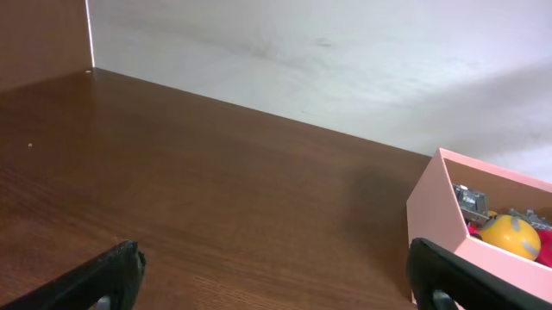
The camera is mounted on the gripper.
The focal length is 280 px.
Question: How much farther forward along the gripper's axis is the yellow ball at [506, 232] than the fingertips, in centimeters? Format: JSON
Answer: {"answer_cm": 16.6}

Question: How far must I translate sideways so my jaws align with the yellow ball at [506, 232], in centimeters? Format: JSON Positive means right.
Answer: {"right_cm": 25.2}

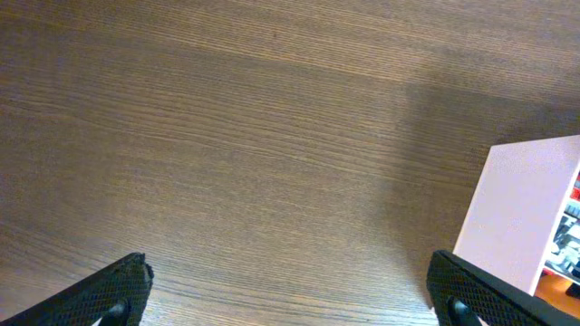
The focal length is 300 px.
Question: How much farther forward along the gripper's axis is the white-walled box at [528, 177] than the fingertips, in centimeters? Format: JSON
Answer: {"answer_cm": 14.0}

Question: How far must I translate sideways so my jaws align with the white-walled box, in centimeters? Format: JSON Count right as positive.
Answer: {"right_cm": 19.6}

